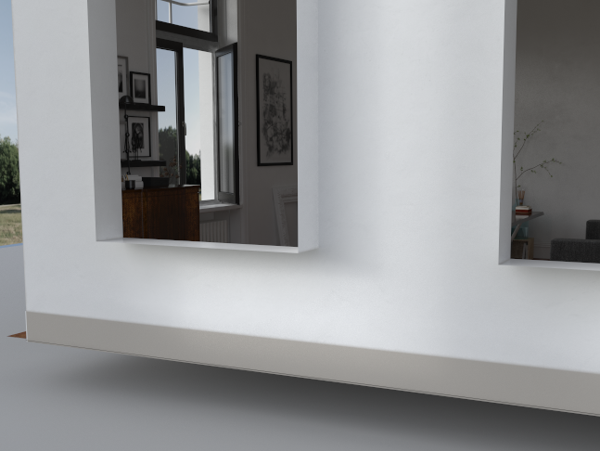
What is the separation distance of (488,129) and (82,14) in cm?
319

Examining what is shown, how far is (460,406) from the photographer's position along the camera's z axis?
6143 millimetres

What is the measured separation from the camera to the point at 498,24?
15.8ft

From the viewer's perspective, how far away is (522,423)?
5.75 meters

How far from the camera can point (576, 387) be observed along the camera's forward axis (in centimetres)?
477

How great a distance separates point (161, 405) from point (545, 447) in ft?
9.28

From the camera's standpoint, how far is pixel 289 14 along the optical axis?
10563 millimetres

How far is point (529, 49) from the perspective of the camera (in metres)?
11.4

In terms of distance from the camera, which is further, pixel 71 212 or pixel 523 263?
pixel 71 212

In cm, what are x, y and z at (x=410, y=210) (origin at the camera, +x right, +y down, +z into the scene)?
(69, -10, 516)

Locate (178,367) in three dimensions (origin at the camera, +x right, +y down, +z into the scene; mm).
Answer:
(-1090, 1271, 7382)

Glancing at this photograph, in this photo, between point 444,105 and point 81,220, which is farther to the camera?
point 81,220

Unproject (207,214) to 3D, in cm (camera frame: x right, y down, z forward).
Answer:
(-109, -12, 973)

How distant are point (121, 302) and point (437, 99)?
113 inches

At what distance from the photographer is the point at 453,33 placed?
494 cm

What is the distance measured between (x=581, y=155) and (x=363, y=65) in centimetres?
692

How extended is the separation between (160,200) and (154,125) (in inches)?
49.6

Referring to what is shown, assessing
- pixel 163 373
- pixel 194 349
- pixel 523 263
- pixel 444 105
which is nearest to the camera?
pixel 523 263

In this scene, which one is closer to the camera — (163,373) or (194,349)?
(194,349)

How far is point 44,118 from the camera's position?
647cm

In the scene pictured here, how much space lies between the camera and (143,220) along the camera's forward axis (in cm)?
701

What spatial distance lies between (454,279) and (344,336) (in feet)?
2.84

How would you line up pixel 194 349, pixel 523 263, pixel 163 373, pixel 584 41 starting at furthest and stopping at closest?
pixel 584 41 > pixel 163 373 > pixel 194 349 > pixel 523 263
